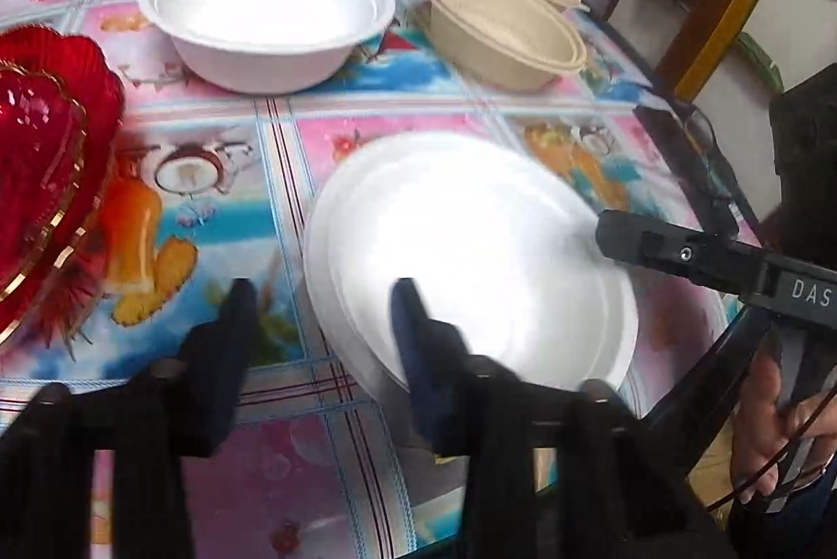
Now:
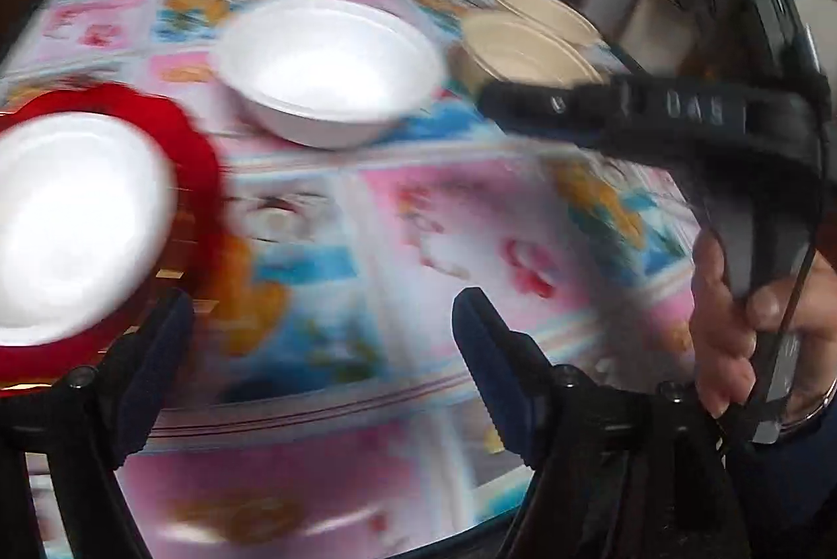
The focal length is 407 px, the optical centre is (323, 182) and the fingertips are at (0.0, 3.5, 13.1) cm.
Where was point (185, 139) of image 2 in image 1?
[95, 78]
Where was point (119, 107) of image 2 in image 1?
[32, 48]
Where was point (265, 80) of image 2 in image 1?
[195, 19]
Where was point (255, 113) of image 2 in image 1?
[183, 54]
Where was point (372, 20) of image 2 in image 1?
out of view
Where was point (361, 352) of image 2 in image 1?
[272, 329]
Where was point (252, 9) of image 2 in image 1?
out of view
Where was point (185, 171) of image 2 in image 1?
[87, 112]
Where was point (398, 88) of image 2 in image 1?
[340, 27]
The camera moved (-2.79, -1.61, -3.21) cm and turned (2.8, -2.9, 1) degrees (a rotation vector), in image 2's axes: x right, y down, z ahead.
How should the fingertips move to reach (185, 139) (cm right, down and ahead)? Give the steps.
In image 1: (95, 78)
Lens distortion: too large to triangulate
Depth ≈ 20.2 cm
Right of the camera ≈ -7.2 cm
Down from the camera ≈ -2.2 cm
From the fingertips = (right, down, depth) - fingertips = (-7.2, -2.2, 20.2) - (0.0, 3.5, 13.1) = (-7.2, -5.7, 7.1) cm
Between the fingers? no
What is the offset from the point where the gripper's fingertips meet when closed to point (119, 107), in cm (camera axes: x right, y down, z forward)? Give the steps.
In image 1: (32, 48)
Lens distortion: too large to triangulate
Depth ≈ 21.1 cm
Right of the camera ≈ -11.8 cm
Down from the camera ≈ -4.3 cm
From the fingertips = (right, down, depth) - fingertips = (-11.8, -4.3, 21.1) - (0.0, 3.5, 13.1) = (-11.8, -7.8, 8.0) cm
Between the fingers? no
